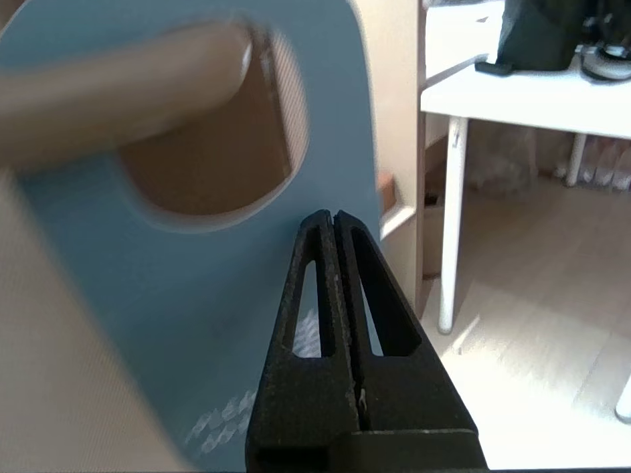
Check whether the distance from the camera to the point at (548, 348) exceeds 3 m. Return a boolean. false
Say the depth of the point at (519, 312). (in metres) 1.320
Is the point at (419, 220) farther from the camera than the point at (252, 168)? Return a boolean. true
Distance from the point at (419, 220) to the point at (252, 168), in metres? 1.042
